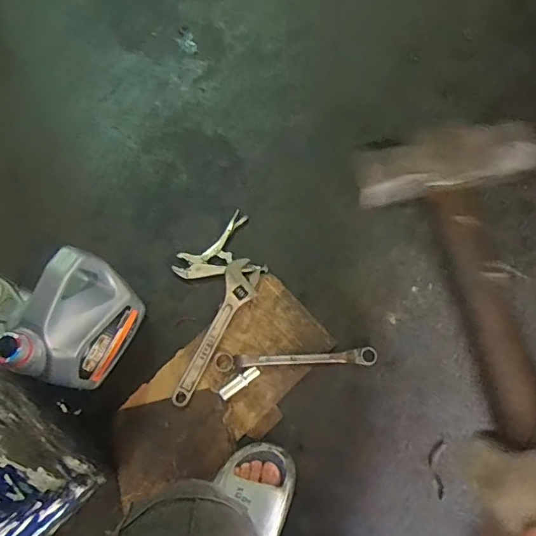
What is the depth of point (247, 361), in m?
0.883
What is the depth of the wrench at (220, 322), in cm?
90.6
